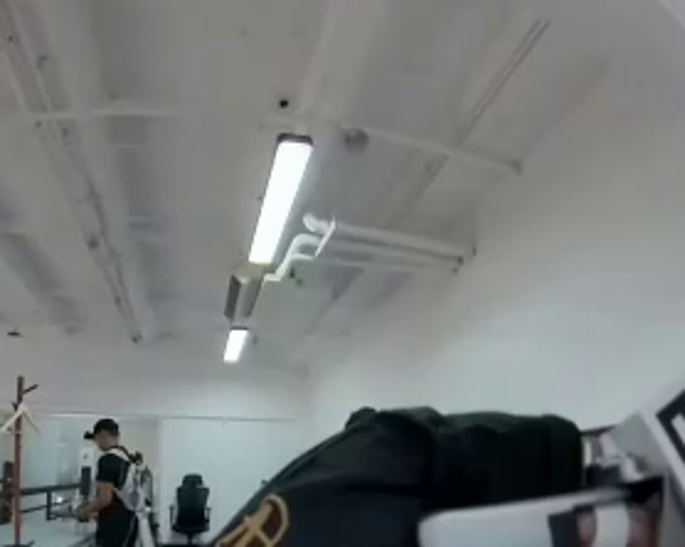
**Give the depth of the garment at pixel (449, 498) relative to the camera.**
Somewhere near 7 inches.

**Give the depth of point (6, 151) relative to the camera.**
Somewhere near 86 inches.

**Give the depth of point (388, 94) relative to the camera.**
Somewhere near 94 inches.

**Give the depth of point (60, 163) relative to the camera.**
Somewhere near 90 inches.

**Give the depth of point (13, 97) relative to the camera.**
Somewhere near 73 inches.

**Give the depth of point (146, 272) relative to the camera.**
Somewhere near 155 inches.

